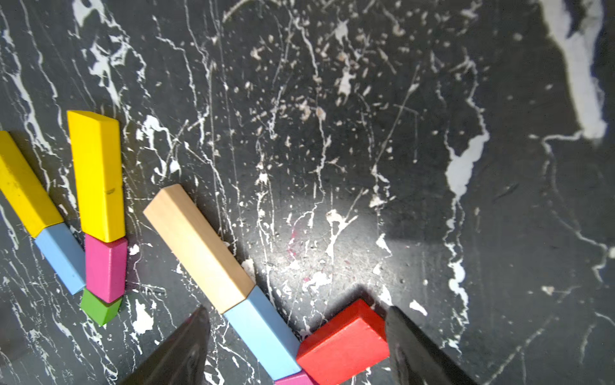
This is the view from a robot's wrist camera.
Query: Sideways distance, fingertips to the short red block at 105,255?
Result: Left by 161mm
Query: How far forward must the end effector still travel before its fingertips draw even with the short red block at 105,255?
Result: 75mm
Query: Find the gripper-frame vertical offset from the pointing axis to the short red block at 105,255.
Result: Down by 34mm
